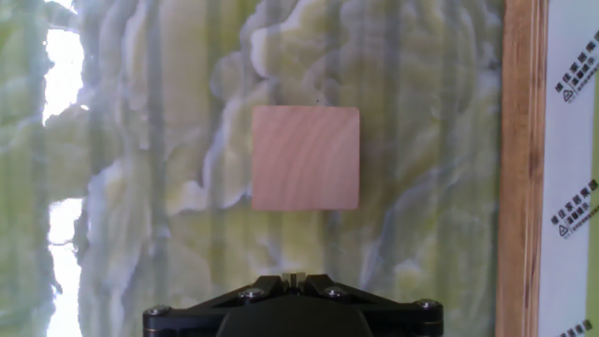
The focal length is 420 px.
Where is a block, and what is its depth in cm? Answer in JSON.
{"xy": [304, 136], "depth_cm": 19.2}
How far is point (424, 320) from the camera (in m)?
0.12
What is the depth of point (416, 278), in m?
0.30
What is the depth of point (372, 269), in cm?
30.2
